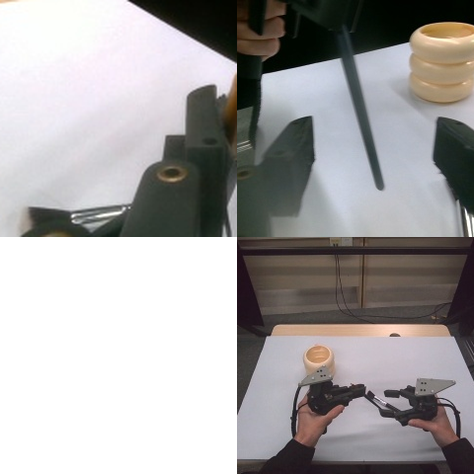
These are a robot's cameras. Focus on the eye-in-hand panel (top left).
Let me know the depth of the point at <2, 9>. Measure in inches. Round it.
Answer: about 19 in
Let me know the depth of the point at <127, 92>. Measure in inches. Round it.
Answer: about 16 in
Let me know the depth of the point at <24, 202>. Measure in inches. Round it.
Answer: about 11 in
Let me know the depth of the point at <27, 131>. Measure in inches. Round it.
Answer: about 13 in
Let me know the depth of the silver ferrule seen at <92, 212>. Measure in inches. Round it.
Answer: about 11 in
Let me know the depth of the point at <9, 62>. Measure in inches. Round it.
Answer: about 16 in
